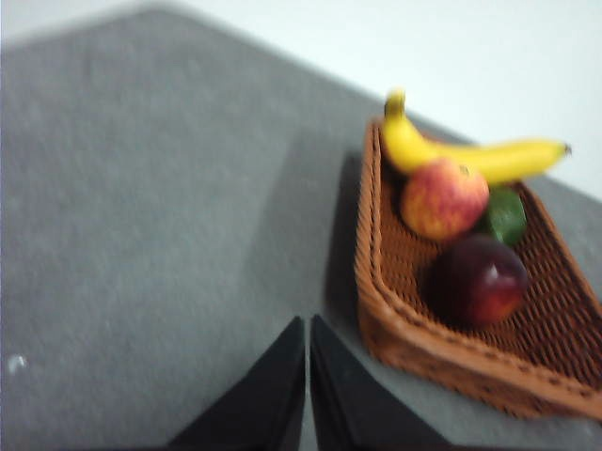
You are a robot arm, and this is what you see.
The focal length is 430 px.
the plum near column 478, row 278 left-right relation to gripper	Right.
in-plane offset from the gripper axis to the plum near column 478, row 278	Right 108 millimetres, down 56 millimetres.
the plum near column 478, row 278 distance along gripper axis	140 millimetres.
